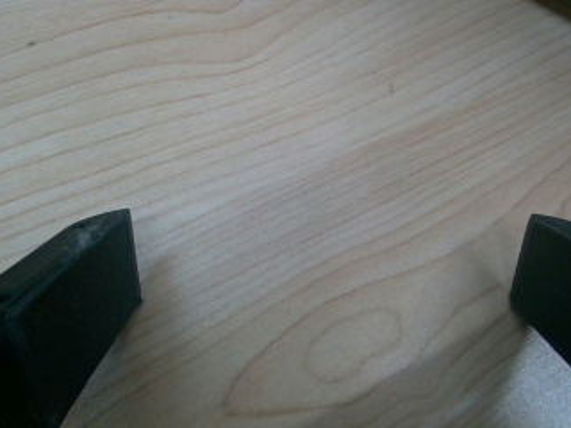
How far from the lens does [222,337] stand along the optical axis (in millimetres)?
93

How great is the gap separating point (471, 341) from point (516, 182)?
0.161 feet

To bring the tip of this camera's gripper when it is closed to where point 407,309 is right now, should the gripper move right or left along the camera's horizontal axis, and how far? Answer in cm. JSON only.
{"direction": "right", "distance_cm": 2.0}

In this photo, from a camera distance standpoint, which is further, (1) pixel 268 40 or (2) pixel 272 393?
(1) pixel 268 40

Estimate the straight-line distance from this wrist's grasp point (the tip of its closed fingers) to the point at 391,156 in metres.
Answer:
0.032

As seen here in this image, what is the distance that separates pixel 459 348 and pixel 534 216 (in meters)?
0.035

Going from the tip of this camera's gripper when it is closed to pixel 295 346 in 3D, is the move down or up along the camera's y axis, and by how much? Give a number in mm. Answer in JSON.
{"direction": "down", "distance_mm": 24}

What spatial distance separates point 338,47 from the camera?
5.23 inches

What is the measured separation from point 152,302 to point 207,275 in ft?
0.049

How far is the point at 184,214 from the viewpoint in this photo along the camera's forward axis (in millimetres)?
107

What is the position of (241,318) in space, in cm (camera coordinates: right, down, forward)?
(-1.1, 2.6, 9.5)

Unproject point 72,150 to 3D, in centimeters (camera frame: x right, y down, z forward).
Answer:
(-6.3, -1.9, 11.6)

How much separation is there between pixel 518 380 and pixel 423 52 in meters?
0.104

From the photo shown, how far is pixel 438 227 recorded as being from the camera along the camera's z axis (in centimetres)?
10.5

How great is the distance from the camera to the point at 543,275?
0.077 meters

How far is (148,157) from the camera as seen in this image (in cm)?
11.4

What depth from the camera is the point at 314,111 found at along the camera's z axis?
4.78 inches

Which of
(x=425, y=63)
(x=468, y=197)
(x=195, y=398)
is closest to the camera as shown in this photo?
(x=195, y=398)

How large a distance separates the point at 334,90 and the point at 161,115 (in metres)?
0.055

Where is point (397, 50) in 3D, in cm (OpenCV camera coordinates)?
(3.8, -5.6, 13.2)

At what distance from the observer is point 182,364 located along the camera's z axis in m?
0.091

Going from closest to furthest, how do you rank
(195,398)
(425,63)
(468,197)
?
(195,398), (468,197), (425,63)

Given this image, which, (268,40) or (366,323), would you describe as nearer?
(366,323)

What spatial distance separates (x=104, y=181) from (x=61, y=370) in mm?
62

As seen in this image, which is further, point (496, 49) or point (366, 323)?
point (496, 49)

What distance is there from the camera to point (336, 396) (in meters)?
0.088

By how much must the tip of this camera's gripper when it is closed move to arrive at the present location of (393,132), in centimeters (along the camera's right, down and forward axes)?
(2.2, -3.2, 0.5)
